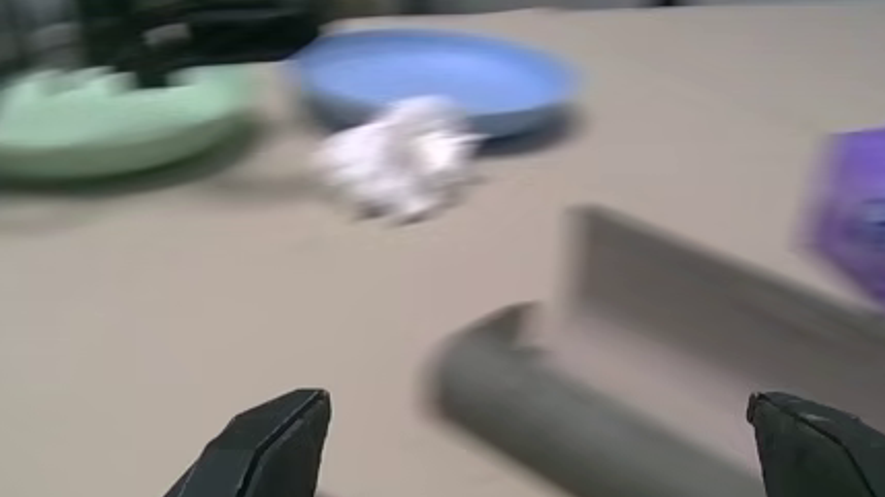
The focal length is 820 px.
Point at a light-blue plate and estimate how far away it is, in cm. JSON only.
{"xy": [504, 83], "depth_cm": 57.5}
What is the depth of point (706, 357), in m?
0.295
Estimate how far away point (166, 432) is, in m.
0.250
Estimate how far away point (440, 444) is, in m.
0.259
